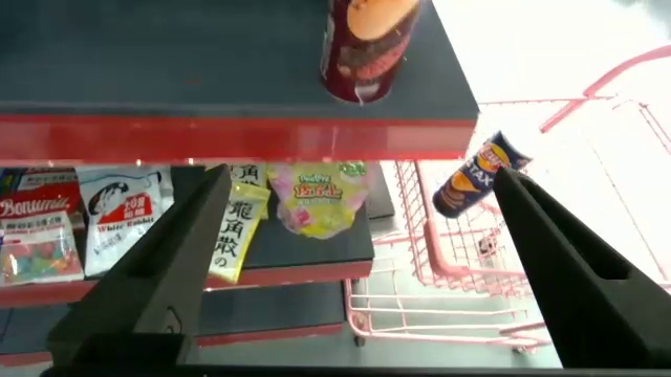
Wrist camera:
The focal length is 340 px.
**Question:** which one closer to camera, the blue can at x=482, y=172 or the maroon can at x=366, y=47?
**Answer:** It looks like the maroon can is nearer.

**Question:** Tell me the depth offset from the spot at x=582, y=331 to the spot at x=455, y=28. A rough figure will do.
**Answer:** About 1917 millimetres.

**Question:** By what amount is the spot at x=437, y=328 deeper than the spot at x=154, y=273? A rough figure will do.
**Answer:** The spot at x=437, y=328 is 1022 millimetres farther back.

**Question:** If I'm looking through this camera, how far away is the spot at x=565, y=267? A rough figure will do.
**Answer:** 84 millimetres.

**Question:** Q: distance between the blue can at x=482, y=172 and the maroon can at x=366, y=47? A rough figure will do.
**Answer:** About 363 millimetres apart.

**Question:** Depth estimate for the spot at x=372, y=132, please. A rough figure will do.
**Answer:** Somewhere near 299 millimetres.

**Question:** Work out how far the spot at x=565, y=267 is from the spot at x=582, y=331. A rough figure will do.
**Answer:** Close to 14 millimetres.

